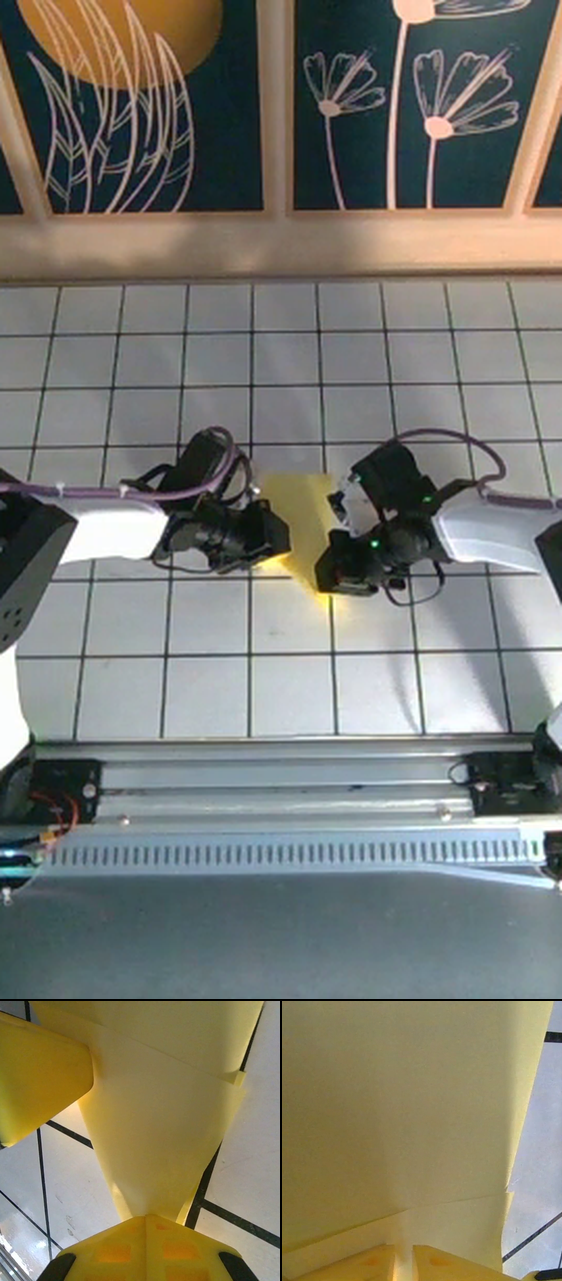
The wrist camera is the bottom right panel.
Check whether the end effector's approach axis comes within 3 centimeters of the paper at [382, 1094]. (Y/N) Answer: N.
